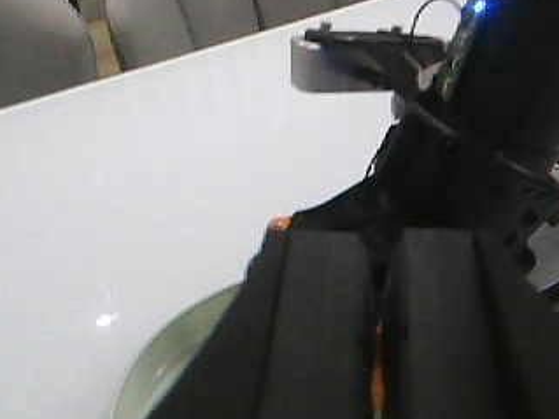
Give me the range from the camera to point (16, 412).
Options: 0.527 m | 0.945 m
0.527 m

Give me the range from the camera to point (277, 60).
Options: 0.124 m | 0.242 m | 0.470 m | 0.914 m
0.914 m

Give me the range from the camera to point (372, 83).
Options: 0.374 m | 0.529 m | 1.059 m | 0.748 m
0.374 m

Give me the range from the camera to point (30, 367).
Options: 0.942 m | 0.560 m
0.560 m

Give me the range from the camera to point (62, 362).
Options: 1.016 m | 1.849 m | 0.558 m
0.558 m

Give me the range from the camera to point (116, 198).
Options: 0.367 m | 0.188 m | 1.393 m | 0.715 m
0.715 m

